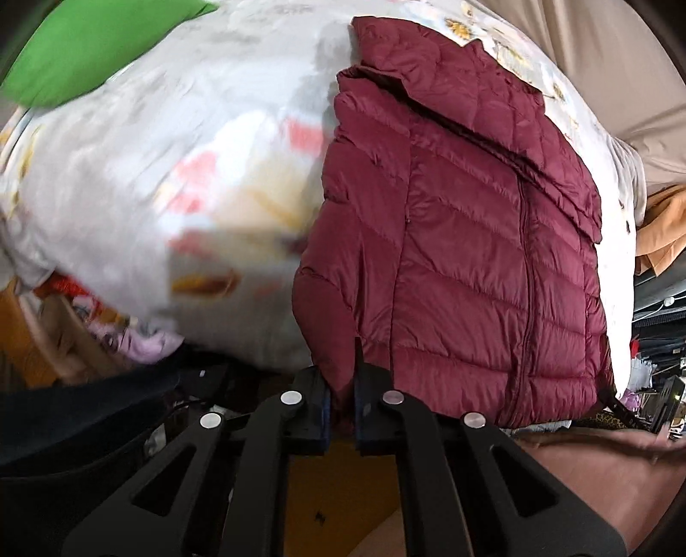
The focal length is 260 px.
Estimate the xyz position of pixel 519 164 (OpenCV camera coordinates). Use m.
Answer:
(0.205, -0.135, 0.236)

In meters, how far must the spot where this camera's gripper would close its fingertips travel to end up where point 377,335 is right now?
0.03

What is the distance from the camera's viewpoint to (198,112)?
0.605 ft

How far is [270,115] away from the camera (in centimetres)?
20.6

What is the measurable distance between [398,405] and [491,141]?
11.23 inches

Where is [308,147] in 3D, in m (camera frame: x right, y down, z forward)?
(-0.029, -0.116, 0.209)

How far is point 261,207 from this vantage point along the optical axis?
0.19m

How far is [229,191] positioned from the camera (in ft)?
0.59

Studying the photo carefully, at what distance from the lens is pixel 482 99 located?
0.754 feet

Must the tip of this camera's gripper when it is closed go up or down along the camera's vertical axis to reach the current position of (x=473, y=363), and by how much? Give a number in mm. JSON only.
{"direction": "down", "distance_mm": 26}

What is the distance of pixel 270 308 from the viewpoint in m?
0.18

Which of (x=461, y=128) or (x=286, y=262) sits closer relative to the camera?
(x=286, y=262)

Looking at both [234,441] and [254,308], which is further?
[254,308]

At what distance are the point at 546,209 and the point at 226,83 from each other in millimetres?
386

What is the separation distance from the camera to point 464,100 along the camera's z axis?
0.22m

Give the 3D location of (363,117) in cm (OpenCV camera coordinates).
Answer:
(1.7, -12.8, 18.0)

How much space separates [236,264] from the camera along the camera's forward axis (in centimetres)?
17.6

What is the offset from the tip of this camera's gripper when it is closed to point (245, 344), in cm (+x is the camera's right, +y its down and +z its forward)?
(-6.9, 1.1, 4.5)

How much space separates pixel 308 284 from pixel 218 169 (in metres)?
0.14

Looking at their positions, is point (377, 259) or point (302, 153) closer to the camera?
point (377, 259)

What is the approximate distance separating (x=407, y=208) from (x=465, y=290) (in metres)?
0.07

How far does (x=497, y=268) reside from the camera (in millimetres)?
198

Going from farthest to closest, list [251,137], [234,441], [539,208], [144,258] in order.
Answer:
1. [539,208]
2. [251,137]
3. [144,258]
4. [234,441]

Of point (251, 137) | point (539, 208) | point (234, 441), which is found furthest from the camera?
point (539, 208)

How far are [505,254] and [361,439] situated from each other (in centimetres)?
21.1

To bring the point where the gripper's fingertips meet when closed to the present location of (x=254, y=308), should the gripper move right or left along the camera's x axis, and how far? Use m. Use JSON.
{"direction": "left", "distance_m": 0.061}

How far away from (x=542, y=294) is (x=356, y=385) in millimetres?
225
